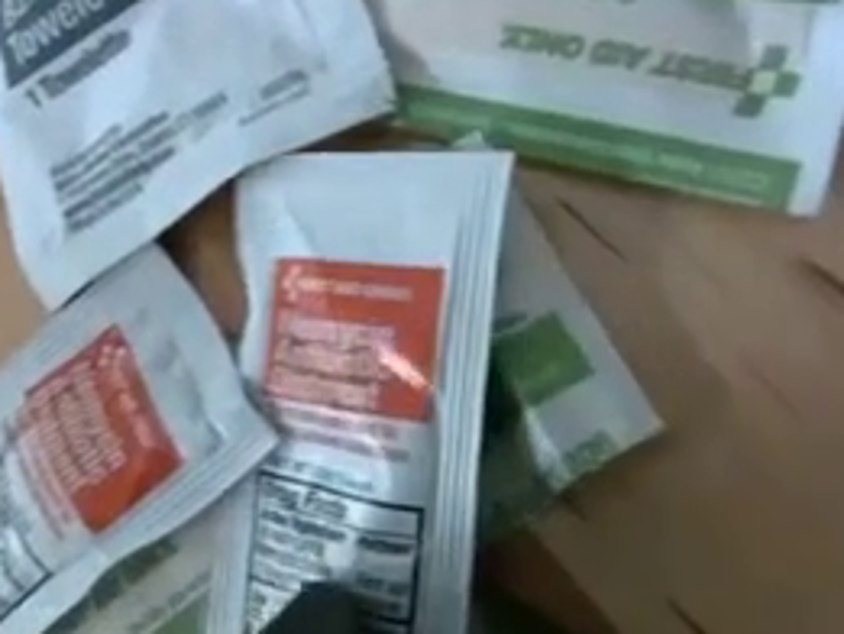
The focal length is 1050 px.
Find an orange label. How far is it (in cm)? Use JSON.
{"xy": [360, 308], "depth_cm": 10.5}
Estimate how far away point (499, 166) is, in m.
0.099
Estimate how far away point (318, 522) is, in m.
0.109
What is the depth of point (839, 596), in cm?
9.4
